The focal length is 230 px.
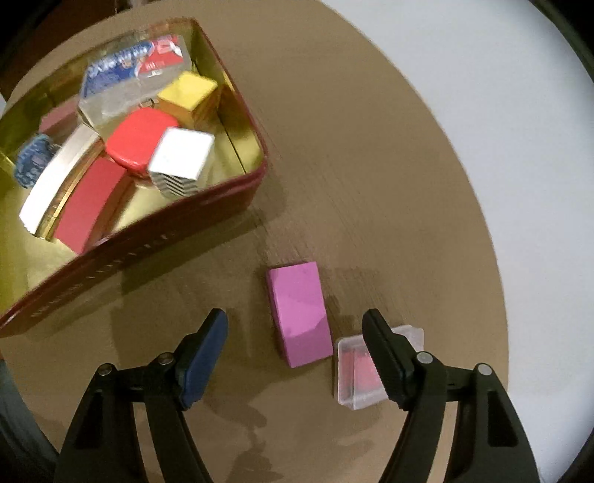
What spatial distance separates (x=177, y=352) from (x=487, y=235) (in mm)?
364

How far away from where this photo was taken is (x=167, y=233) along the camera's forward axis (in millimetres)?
100

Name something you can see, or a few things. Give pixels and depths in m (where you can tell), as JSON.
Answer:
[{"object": "table", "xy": [371, 156], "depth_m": 0.177}, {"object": "clear case", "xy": [356, 375]}, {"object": "tin", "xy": [208, 197], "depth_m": 0.091}, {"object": "block", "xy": [300, 316], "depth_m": 0.127}]

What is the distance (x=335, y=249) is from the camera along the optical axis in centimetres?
15.0

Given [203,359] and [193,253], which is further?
[193,253]

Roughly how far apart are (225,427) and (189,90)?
0.209 m

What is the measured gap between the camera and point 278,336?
128 millimetres

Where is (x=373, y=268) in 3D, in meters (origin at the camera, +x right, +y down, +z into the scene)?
(0.056, 0.011, 0.159)

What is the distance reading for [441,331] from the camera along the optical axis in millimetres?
181

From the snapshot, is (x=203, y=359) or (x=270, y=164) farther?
(x=270, y=164)

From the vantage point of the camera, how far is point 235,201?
0.357ft

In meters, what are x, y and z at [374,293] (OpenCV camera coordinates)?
(0.056, 0.029, 0.156)

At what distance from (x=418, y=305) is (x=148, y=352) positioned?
201 millimetres

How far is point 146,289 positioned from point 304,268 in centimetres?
9.3

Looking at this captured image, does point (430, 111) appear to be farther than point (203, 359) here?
Yes

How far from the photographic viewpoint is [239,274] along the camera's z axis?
0.127 meters

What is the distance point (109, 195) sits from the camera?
93mm

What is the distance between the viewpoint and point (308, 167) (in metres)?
0.153
